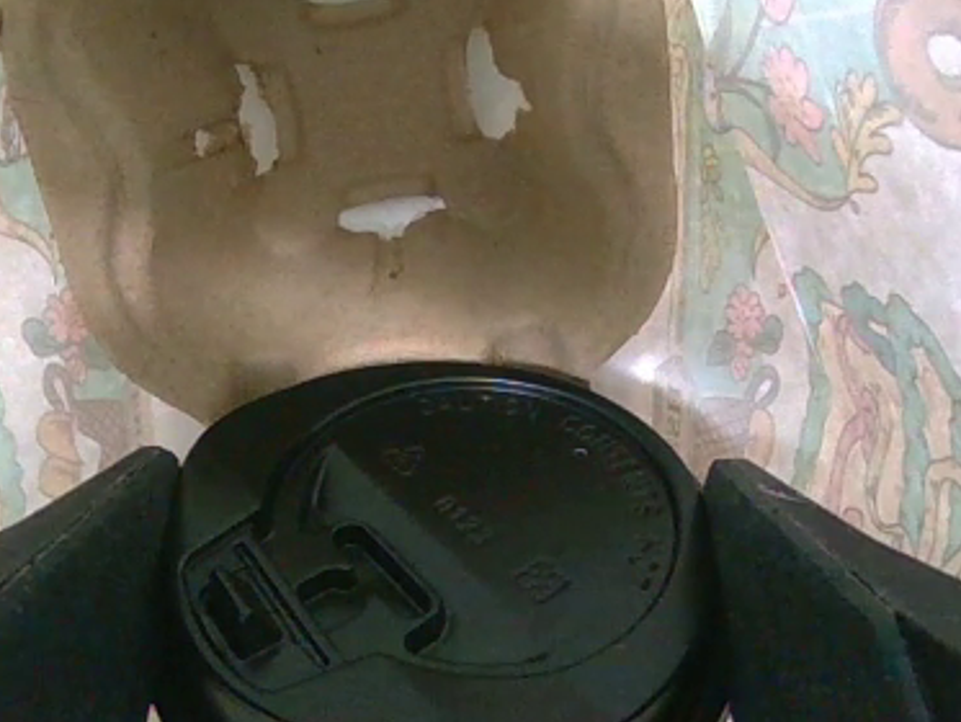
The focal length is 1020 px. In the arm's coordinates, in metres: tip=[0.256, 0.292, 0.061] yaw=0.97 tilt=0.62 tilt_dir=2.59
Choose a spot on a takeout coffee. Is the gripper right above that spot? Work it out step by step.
Takeout coffee: pixel (428, 602)
Spot straight below the gripper: (441, 480)
Offset right in the picture ~ -0.001 m
Offset up in the picture ~ -0.003 m
Picture right, in the arm's axes = (cos(yaw), sin(yaw)) = (cos(0.97), sin(0.97)) = (0.565, 0.825)
Picture up, in the arm's axes = (-sin(yaw), cos(yaw)) = (-0.825, 0.565)
Move = offset right * picture right + offset up * picture up = -0.001 * (0.565, 0.825) + (-0.003) * (-0.825, 0.565) = (0.002, -0.003) m
Target = tip + move = (0.256, 0.292) + (0.002, -0.003) = (0.258, 0.289) m
Length of the move = sqrt(0.002**2 + (-0.003)**2) = 0.004 m
Lined up (within 0.02 m)? 0.004 < 0.02, so yes
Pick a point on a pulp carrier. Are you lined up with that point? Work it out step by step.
Pulp carrier: pixel (341, 47)
Spot straight below the gripper: (441, 480)
Offset right in the picture ~ -0.016 m
Offset up in the picture ~ 0.063 m
Picture right, in the arm's axes = (cos(yaw), sin(yaw)) = (cos(0.97), sin(0.97)) = (0.565, 0.825)
Picture up, in the arm's axes = (-sin(yaw), cos(yaw)) = (-0.825, 0.565)
Move = offset right * picture right + offset up * picture up = -0.016 * (0.565, 0.825) + 0.063 * (-0.825, 0.565) = (-0.061, 0.022) m
Target = tip + move = (0.256, 0.292) + (-0.061, 0.022) = (0.195, 0.314) m
Length of the move = sqrt((-0.061)**2 + 0.022**2) = 0.065 m
Lined up (within 0.02 m)? 0.065 >= 0.02, so no
